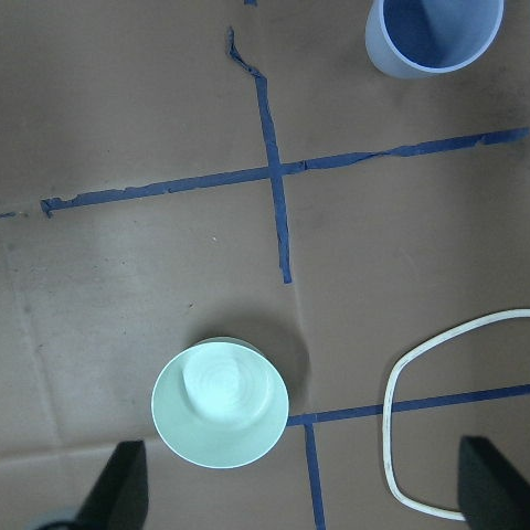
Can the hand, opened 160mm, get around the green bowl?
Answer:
Yep.
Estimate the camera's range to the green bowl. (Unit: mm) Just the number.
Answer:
486
